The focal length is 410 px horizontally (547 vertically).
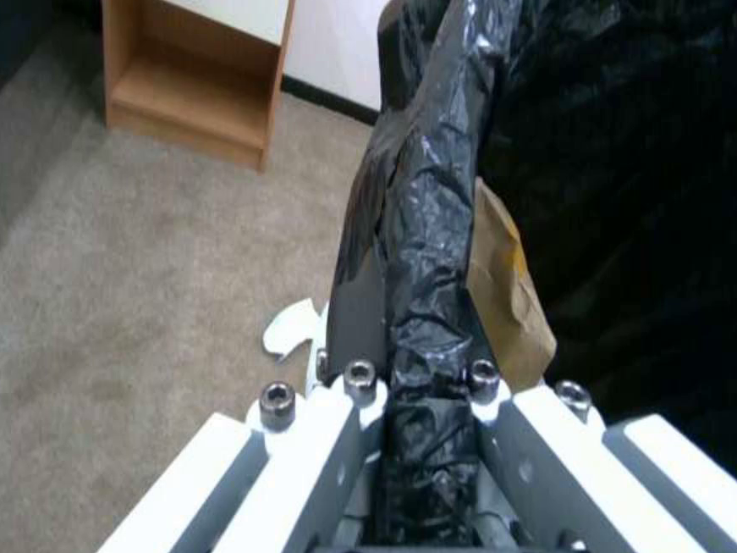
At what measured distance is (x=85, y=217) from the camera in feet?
2.647

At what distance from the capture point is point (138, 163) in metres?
0.940

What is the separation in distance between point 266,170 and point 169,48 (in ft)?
1.248

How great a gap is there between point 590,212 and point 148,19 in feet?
4.075

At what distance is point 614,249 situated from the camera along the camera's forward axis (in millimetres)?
233

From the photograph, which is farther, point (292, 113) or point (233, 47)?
point (292, 113)

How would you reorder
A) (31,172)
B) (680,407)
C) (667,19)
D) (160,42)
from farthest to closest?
(160,42) → (31,172) → (680,407) → (667,19)

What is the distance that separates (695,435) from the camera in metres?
0.216

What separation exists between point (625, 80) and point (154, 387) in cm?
72.4

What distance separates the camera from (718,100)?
0.633 ft

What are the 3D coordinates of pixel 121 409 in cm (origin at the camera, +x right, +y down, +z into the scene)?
(-39.9, 16.1, 64.7)

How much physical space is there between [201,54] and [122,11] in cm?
28.3

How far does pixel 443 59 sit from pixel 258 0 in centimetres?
88.7

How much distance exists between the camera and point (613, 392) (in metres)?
0.244

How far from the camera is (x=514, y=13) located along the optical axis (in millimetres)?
140

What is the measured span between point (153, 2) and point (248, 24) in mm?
390

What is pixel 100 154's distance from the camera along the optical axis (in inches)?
35.67

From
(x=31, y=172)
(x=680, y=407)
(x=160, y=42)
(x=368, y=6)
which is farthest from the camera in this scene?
(x=368, y=6)

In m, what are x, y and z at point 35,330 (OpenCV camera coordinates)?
(-0.552, 0.067, 0.658)

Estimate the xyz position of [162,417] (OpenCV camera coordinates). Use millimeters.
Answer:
(-340, 174, 666)

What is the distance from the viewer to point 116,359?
0.686 m

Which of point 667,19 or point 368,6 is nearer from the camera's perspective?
point 667,19

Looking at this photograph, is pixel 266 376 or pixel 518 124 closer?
pixel 518 124
